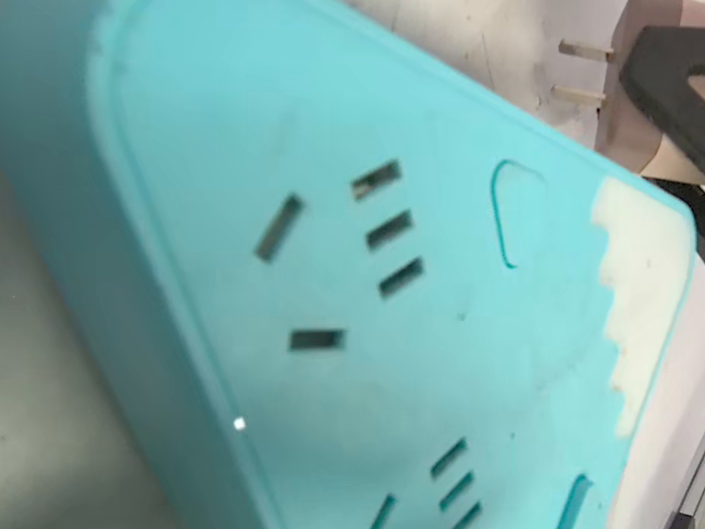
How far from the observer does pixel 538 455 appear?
0.114 m

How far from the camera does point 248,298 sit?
2.93 inches

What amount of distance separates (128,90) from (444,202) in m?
0.042

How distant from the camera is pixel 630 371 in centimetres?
13.4

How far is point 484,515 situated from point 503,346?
0.027m

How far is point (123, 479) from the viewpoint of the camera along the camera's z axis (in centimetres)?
10.1

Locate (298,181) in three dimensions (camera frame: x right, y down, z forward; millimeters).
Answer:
(-5, -8, 76)

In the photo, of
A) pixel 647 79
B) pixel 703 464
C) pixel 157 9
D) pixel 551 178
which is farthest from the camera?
pixel 703 464

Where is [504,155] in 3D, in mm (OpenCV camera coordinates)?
(23, -15, 97)

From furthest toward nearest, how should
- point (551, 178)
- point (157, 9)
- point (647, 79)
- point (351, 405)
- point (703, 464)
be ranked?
point (703, 464)
point (647, 79)
point (551, 178)
point (351, 405)
point (157, 9)

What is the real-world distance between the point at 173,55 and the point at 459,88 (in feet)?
0.127

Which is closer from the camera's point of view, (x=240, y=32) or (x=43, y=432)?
(x=240, y=32)

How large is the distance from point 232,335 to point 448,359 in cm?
3.4

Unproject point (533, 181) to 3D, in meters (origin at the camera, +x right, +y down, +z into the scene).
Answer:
(0.029, -0.012, 0.103)

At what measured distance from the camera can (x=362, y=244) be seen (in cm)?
8.3

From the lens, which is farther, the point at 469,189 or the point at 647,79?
the point at 647,79

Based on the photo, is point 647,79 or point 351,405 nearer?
point 351,405

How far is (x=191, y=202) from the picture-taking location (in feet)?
0.227

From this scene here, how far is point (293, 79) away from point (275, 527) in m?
0.047

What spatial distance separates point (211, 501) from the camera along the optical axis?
90 mm

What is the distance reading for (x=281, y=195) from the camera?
0.075m

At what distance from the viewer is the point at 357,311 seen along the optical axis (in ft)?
0.274
